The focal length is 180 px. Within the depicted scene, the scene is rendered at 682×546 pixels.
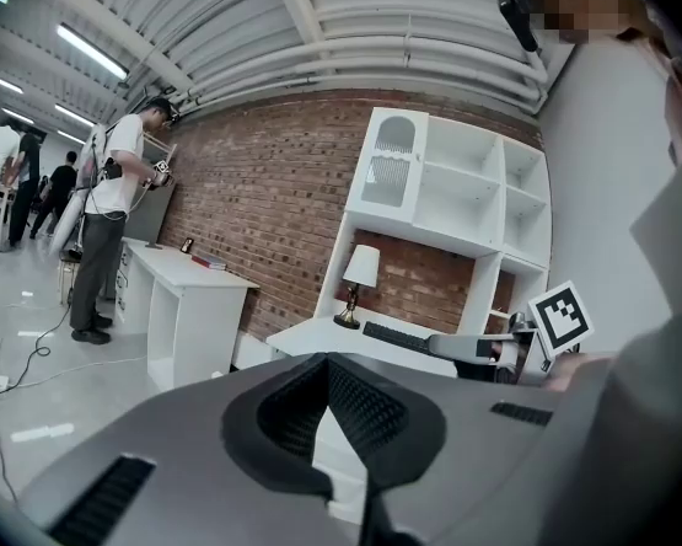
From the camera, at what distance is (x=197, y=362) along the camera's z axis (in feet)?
2.67

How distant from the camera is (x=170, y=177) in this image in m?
0.89

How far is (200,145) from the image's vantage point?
1.52 metres

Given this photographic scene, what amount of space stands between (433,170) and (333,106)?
109.7cm

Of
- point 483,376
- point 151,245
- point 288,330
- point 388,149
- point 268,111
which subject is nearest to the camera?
point 483,376

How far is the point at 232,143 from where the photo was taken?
140.2cm

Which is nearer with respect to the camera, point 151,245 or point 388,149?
point 388,149

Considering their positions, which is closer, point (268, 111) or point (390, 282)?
point (390, 282)

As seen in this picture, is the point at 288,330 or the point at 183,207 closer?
the point at 288,330

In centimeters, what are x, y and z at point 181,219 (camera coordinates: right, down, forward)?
(-163.3, -54.3, 147.3)

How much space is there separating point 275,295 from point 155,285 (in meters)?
0.74

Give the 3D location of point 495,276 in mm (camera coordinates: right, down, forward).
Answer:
(652, 18, 669)

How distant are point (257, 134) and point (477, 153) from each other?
5.696 feet

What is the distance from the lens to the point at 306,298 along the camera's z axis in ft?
3.79

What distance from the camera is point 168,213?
1.54 m

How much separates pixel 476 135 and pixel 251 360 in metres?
1.99

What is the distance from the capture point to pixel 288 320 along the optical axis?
3.840 ft

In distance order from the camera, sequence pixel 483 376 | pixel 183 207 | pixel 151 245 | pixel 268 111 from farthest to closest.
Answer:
1. pixel 183 207
2. pixel 268 111
3. pixel 151 245
4. pixel 483 376

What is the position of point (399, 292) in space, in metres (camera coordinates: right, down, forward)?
(0.336, 0.109, 1.040)

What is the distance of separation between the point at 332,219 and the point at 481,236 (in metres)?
0.85

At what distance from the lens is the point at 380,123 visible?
2.600 ft

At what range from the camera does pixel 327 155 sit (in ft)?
3.89

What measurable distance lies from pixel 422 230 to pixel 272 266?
0.95 meters
